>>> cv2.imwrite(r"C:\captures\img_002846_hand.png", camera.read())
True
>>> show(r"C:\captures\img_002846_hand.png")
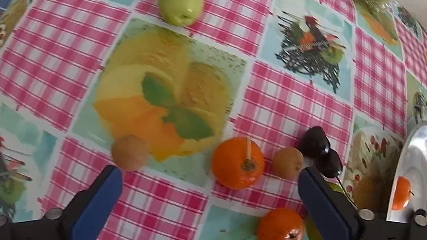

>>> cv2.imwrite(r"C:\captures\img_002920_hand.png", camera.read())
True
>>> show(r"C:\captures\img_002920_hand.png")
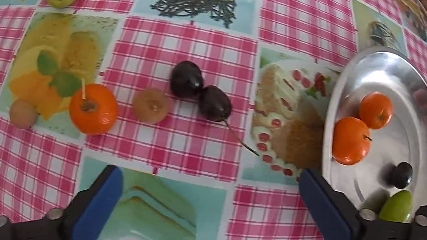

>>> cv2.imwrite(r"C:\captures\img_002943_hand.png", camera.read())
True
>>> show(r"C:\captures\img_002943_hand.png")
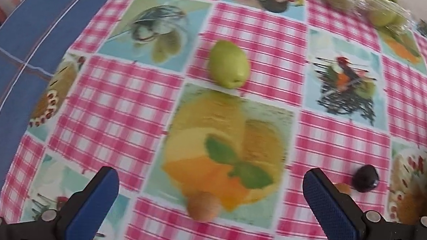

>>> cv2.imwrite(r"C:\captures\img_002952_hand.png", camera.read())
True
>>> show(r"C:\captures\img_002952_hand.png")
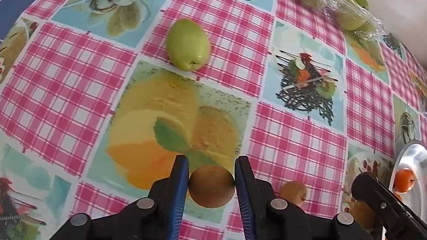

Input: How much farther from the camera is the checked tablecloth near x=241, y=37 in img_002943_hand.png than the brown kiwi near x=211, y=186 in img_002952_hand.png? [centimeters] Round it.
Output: 15
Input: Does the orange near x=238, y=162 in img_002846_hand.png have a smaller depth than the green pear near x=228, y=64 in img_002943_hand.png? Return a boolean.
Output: true
